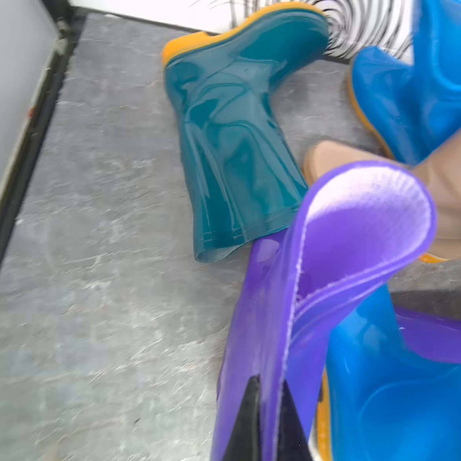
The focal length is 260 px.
The TCP must translate sideways to align with the glossy dark teal boot seen at (224,72), by 5.4cm left.
Depth-wise, along the approach, the glossy dark teal boot seen at (224,72) lies in front of the fingers by 32.3cm.
